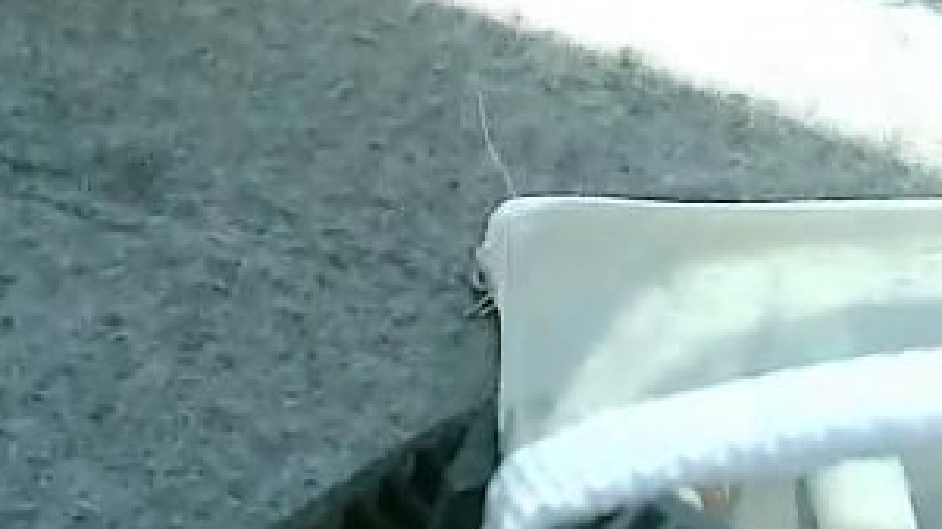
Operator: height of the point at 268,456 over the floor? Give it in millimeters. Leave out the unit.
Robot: 0
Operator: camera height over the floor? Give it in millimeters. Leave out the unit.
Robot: 294
